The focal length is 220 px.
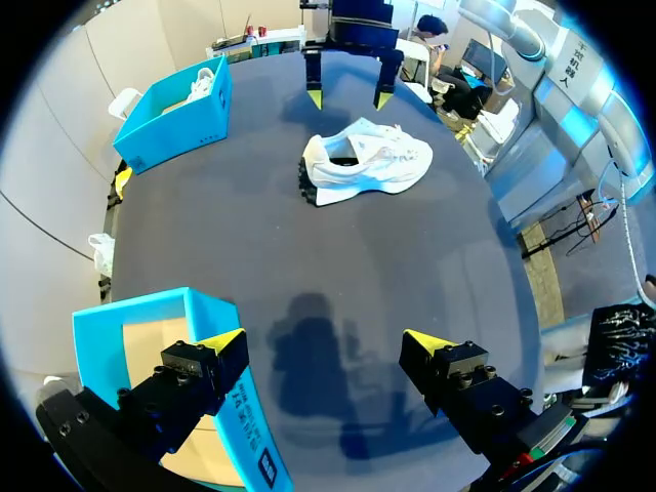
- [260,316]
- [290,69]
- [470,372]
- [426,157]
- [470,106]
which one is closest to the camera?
[470,372]

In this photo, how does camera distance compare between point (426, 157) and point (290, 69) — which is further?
point (290, 69)

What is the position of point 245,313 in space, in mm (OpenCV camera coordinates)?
(-128, 99, 320)

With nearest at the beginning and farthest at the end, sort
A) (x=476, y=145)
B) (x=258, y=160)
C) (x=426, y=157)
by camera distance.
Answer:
(x=426, y=157)
(x=258, y=160)
(x=476, y=145)

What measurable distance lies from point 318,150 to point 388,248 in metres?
0.203

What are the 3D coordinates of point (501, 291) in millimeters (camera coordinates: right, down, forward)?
(379, 87, 348)

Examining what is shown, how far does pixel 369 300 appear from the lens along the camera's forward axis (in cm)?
33.6

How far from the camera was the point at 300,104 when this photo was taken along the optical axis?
511 mm

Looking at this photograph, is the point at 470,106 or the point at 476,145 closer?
the point at 476,145

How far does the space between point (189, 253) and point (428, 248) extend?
448 millimetres

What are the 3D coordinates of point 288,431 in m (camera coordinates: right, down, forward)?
(-0.060, 0.288, 0.254)

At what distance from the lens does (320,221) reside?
1.247ft

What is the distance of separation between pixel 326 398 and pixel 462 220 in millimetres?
433

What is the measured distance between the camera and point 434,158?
0.459m

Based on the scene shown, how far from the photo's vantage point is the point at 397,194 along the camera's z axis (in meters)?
0.410

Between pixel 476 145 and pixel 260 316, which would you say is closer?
pixel 260 316

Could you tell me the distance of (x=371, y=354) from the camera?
1.006ft

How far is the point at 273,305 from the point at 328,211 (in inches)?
7.50

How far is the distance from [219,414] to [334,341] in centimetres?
20.1

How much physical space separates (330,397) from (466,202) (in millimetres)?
486

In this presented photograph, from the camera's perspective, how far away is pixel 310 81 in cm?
22.9

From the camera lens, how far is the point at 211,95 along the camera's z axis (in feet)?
1.081

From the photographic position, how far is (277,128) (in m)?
0.467
